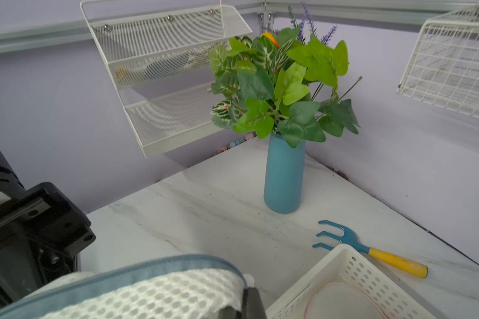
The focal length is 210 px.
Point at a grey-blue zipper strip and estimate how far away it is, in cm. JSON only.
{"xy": [53, 300], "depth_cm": 7.6}
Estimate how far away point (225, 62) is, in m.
0.334
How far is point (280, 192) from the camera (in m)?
0.508
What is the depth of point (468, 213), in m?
0.410
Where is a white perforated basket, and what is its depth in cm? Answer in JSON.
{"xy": [138, 58], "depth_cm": 39.0}
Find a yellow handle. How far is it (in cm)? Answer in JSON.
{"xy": [413, 268], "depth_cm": 41.1}
